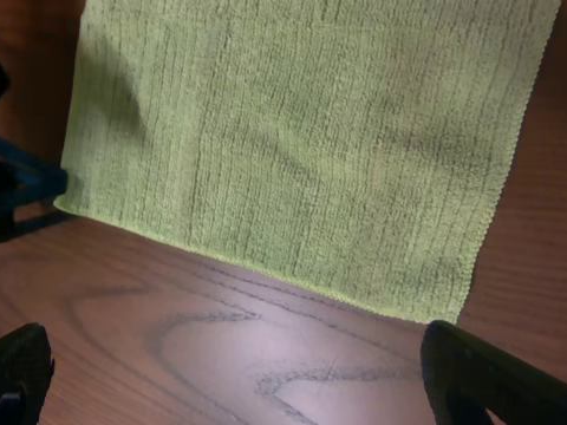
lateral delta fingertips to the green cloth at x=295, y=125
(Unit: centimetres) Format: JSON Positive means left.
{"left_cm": -3.9}

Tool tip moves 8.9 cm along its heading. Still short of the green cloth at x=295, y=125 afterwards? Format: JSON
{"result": true}

